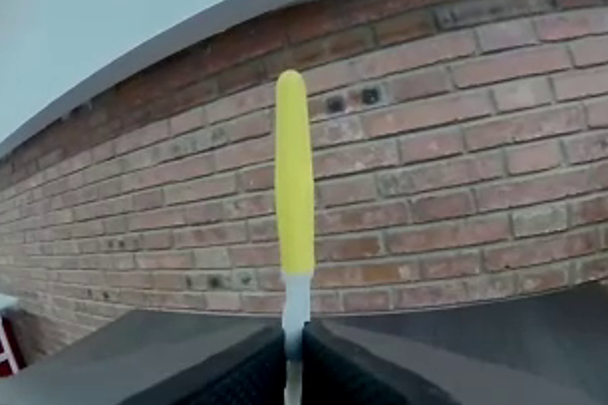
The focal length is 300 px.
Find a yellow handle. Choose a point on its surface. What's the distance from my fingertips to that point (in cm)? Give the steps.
Where the fingertips would meet: at (285, 316), depth ≈ 10.7 cm
Yellow handle: at (295, 181), depth ≈ 11.6 cm
Forward = object depth - fingertip depth = 11.6 - 10.7 = 0.9 cm
Right of the fingertips ≈ 0.4 cm
Down from the fingertips ≈ -5.1 cm
Straight-line distance = sqrt(forward^2 + right^2 + down^2) = sqrt(0.9^2 + 0.4^2 + (-5.1)^2) = 5.2 cm
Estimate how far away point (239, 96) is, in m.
0.655
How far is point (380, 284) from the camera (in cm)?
58.1
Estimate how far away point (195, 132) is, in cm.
70.1
